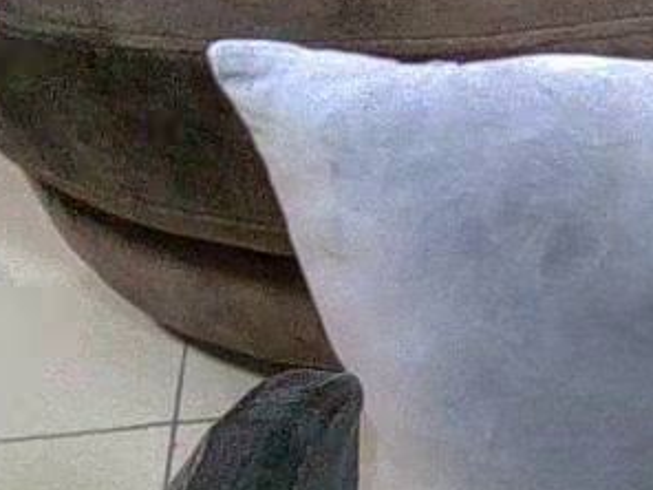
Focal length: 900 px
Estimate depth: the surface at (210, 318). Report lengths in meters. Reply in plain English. Its depth is about 0.644m.
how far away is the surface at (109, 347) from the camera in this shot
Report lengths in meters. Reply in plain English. 0.758m or so.
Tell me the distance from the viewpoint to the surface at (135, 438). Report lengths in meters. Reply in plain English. Somewhere near 0.696m.
